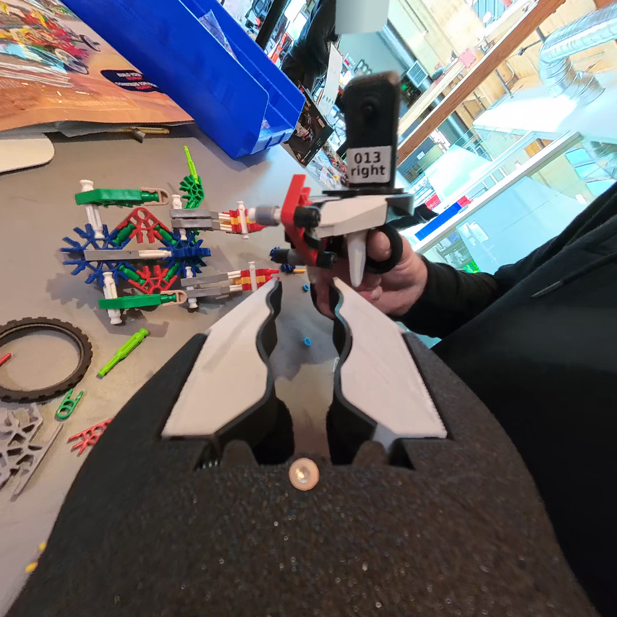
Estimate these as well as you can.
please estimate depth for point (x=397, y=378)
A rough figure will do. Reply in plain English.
Relative to the camera, point (x=397, y=378) sits at a depth of 8cm.
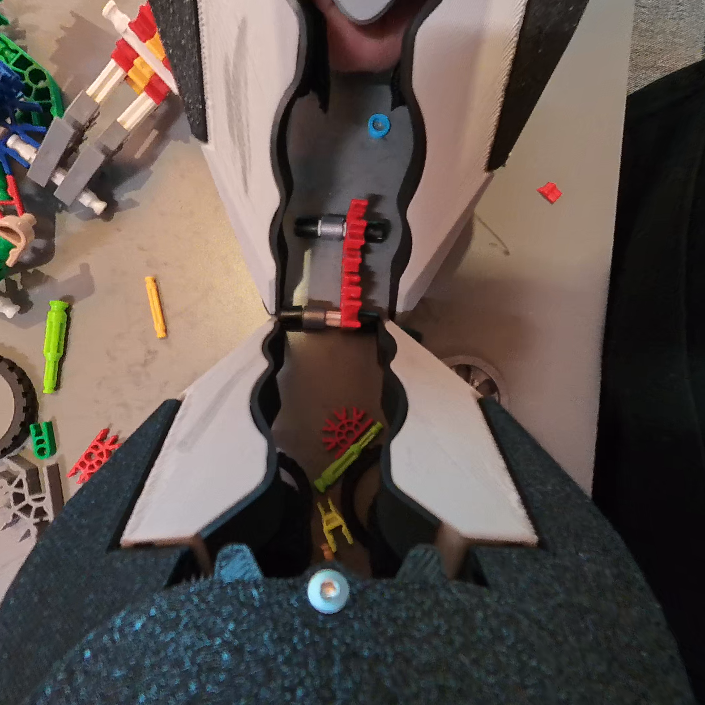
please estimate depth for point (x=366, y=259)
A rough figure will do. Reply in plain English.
Relative to the camera, point (x=366, y=259) sits at a depth of 16cm.
